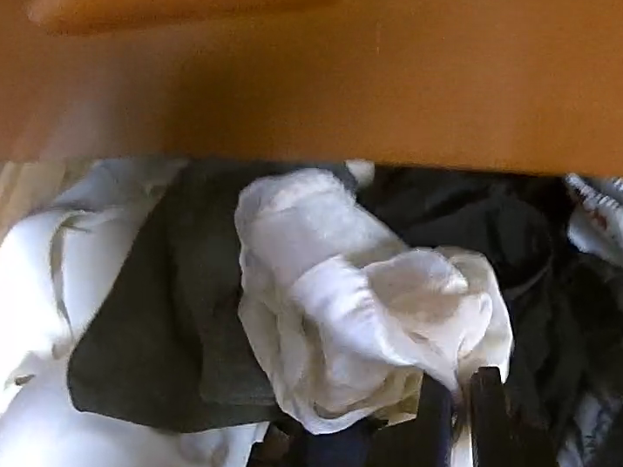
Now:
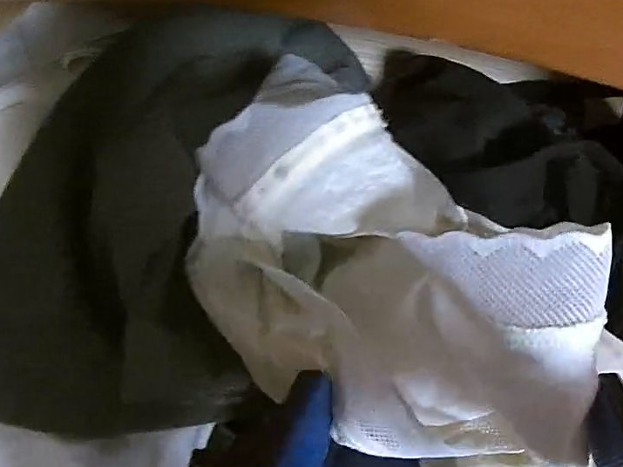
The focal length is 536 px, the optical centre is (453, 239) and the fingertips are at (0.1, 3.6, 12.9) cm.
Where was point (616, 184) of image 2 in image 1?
[538, 226]
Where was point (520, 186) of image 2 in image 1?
[454, 232]
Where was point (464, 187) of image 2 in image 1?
[413, 235]
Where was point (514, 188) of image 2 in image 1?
[449, 233]
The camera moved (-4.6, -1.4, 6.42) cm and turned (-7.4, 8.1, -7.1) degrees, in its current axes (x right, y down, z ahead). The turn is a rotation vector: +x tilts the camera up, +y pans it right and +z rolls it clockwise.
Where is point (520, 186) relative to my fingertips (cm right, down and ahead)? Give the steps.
Match in image 1: (454, 232)
Lens distortion: small
Without the rotation = (454, 232) rotated by (7.4, -8.1, 7.1) degrees = (383, 157)
Shift in x = 383 - 520 = -137 px
Pixels from centre = 383 - 453 = -70 px
Depth = (focal length * move right - pixels from centre * move ahead) / shift = (536 * (-4.6) - (-70) * 6.42) / (-137) = (-2465.6 - (-449.4)) / (-137) = -2016.2 / (-137) = 14.7 cm
Right of the camera = (x - centre x) * depth / focal length = (520 - 453) * 14.7 / 536 = 1.8 cm
Down from the camera = (y - centre y) * depth / focal length = (186 - 239) * 14.7 / 536 = -1.5 cm
Offset = (right, down, depth) - fingertips = (1.8, -1.5, 14.7) - (0.1, 3.6, 12.9) = (1.7, -5.1, 1.8) cm
Is that point where the fingertips would close? no
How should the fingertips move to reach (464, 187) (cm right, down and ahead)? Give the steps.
Match in image 1: (413, 235)
Lens distortion: small
Without the rotation = (413, 235) rotated by (7.4, -8.1, 7.1) degrees = (340, 155)
Shift in x = 340 - 464 = -124 px
Pixels from centre = 340 - 453 = -113 px
Depth = (focal length * move right - pixels from centre * move ahead) / shift = (536 * (-4.6) - (-113) * 6.42) / (-124) = (-2465.6 - (-725.46)) / (-124) = -1740.14 / (-124) = 14.0 cm
Right of the camera = (x - centre x) * depth / focal length = (464 - 453) * 14.0 / 536 = 0.3 cm
Down from the camera = (y - centre y) * depth / focal length = (187 - 239) * 14.0 / 536 = -1.4 cm
Offset = (right, down, depth) - fingertips = (0.3, -1.4, 14.0) - (0.1, 3.6, 12.9) = (0.2, -5.0, 1.1) cm
Is that point where the fingertips would close? no
